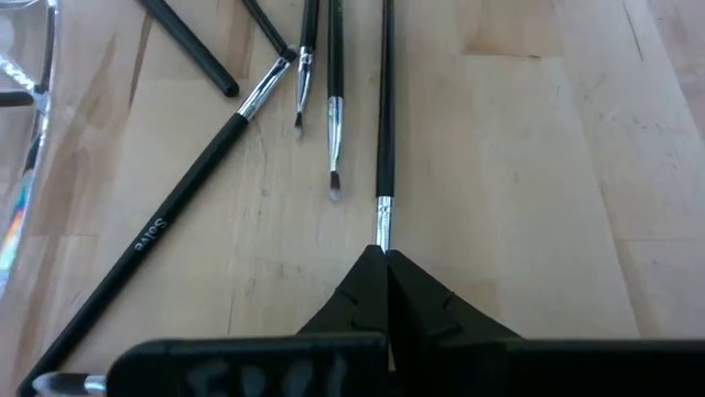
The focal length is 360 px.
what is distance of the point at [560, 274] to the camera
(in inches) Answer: 4.6
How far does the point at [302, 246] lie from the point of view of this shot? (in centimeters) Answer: 11.8
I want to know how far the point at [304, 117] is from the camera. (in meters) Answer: 0.135
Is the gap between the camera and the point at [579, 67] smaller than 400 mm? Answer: Yes.
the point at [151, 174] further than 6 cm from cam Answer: Yes.
